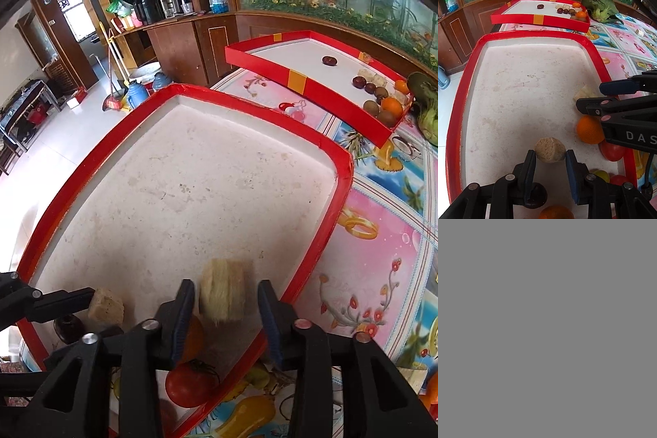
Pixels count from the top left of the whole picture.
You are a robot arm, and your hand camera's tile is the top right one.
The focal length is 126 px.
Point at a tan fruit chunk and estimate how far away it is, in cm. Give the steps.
Position in the image: (549, 152)
Opposite edges: (548, 137), (551, 163)
Size in pixels = sqrt((551 - 548)^2 + (163 - 137)^2) = 26 px
Physical size: about 2.5 cm
Distance = focal length * physical size / size in pixels = 126 * 2.5 / 26 = 12.1 cm
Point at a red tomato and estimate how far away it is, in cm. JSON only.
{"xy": [612, 152], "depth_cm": 12.5}
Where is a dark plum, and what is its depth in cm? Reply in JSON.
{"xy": [535, 194], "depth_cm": 9.9}
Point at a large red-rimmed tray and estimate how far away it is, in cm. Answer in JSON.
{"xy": [460, 100], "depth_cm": 12.7}
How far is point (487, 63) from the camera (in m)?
0.178
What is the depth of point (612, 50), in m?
0.234
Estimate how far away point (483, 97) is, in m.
0.154
